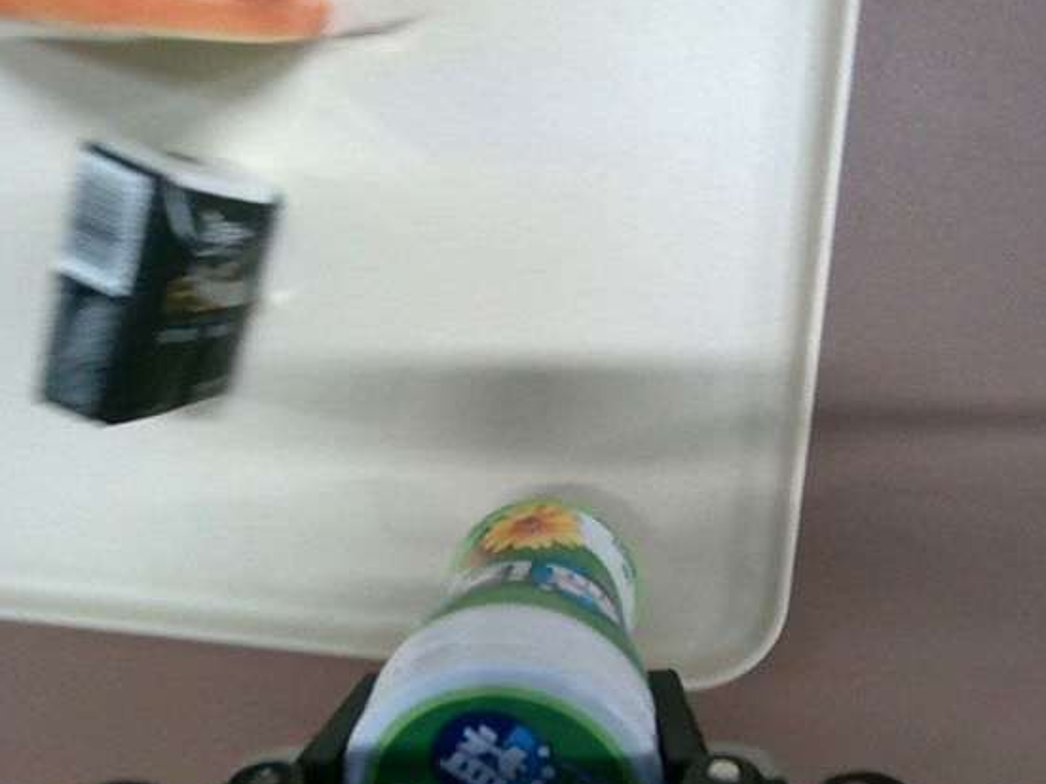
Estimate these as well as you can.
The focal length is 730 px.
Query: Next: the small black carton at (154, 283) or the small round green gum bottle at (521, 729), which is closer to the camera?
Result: the small round green gum bottle
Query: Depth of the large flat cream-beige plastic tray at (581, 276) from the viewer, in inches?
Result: 9.0 in
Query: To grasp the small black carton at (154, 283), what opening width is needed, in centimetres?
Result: 5.9 cm
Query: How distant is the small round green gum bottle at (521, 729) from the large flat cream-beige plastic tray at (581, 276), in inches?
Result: 5.9 in
